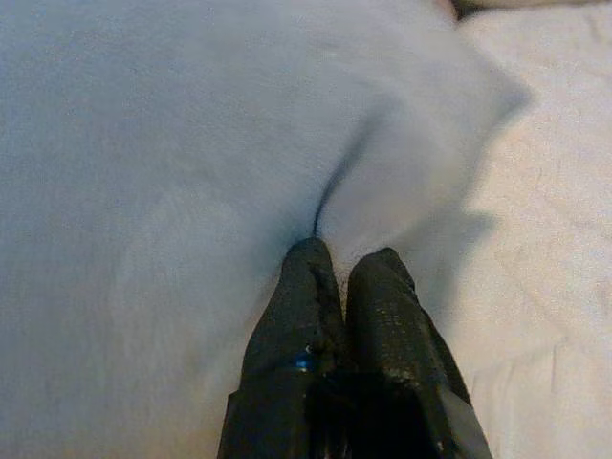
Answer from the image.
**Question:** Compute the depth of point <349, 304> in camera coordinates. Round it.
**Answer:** 8cm

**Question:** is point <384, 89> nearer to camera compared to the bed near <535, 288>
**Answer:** Yes

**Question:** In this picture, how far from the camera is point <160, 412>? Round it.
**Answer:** 8cm

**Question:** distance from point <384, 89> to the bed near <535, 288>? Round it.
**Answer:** 26cm

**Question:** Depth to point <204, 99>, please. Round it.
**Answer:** 10cm

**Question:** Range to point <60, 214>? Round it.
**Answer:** 9cm

